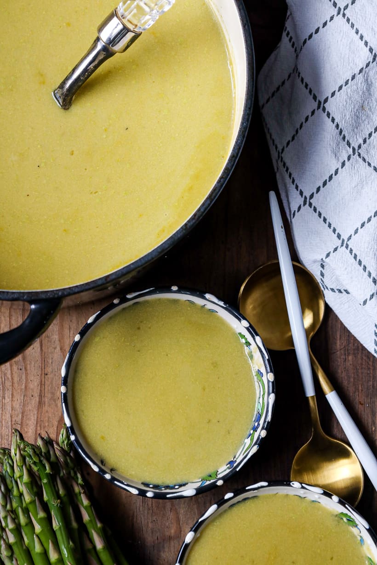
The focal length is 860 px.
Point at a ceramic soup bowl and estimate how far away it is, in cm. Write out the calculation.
Location: (168, 391)
Edge pixels: (64, 415), (270, 365)
Span in pixels = √((270 - 64)² + (415 - 365)²) = 212 px
True span ≈ 14.0 cm
Depth = focal length · true span / span in pixels = 860 · 14.0 / 212 = 56.8 cm
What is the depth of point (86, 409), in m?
0.568
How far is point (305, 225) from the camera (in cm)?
56.5
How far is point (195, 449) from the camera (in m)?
0.567
